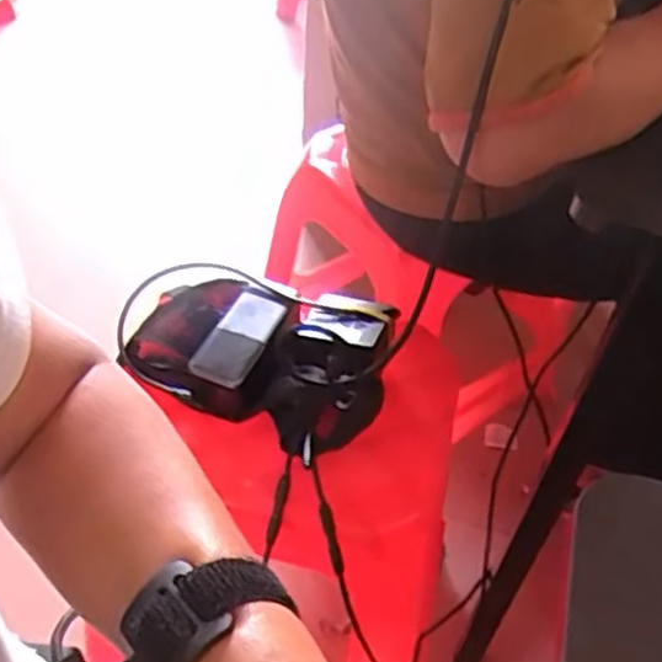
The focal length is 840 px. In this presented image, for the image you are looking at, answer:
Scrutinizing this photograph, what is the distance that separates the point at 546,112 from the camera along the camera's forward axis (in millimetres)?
532

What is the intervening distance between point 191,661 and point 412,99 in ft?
1.853

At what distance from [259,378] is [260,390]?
0.46 inches

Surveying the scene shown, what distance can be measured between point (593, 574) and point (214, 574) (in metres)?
0.174

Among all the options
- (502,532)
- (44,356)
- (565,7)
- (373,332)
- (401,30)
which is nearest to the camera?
(44,356)

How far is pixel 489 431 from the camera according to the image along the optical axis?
130.6 centimetres

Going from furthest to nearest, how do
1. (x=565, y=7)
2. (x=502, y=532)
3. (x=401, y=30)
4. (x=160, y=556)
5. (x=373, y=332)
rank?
(x=502, y=532) > (x=373, y=332) > (x=401, y=30) > (x=565, y=7) > (x=160, y=556)

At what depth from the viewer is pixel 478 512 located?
1.232m

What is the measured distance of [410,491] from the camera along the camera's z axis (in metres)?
0.716

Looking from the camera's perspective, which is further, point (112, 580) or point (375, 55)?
point (375, 55)

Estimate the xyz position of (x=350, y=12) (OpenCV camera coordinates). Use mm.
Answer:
(15, -257, 695)

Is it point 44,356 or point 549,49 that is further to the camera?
point 549,49

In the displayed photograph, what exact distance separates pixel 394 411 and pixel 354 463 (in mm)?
68

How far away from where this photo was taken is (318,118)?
1.423 metres

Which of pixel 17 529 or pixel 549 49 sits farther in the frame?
pixel 549 49

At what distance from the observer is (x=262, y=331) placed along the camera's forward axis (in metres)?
0.757

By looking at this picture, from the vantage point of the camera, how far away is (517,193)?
0.748m

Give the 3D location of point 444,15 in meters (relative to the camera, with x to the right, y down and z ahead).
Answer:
(0.071, -0.197, 0.538)

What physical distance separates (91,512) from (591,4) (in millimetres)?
404

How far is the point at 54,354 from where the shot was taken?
0.345 meters

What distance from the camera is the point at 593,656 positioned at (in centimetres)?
34.4

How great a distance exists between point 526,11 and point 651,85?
123 millimetres

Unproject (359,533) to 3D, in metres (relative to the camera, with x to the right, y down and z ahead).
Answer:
(0.024, 0.168, 0.691)
